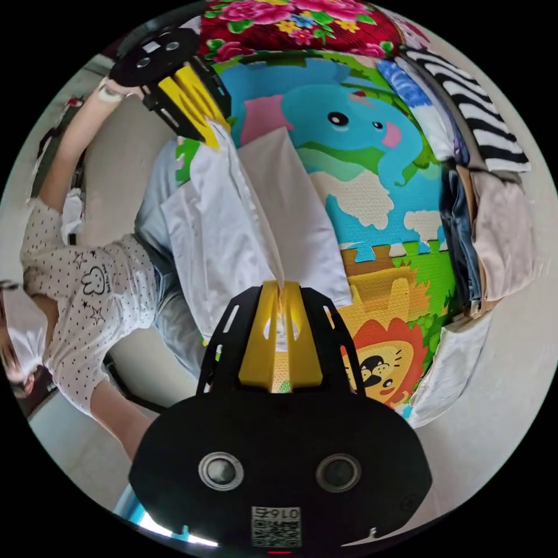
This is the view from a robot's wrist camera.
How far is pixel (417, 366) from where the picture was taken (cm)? ~44.9 centimetres.
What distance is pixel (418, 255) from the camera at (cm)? ~37.6 centimetres.
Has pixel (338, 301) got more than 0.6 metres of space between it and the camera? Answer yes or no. No.
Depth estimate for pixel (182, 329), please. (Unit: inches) ~26.1 inches.
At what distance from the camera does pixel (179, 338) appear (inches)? ~25.6 inches.
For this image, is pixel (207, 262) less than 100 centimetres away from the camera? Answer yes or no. Yes.
